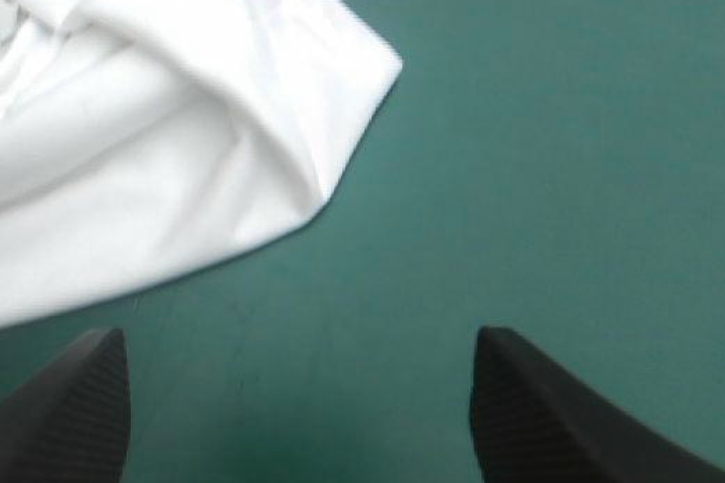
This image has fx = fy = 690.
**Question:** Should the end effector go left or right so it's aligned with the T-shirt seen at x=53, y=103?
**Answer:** Left.

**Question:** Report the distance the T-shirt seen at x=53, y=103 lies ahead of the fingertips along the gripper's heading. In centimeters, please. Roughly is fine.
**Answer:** Approx. 15 centimetres.

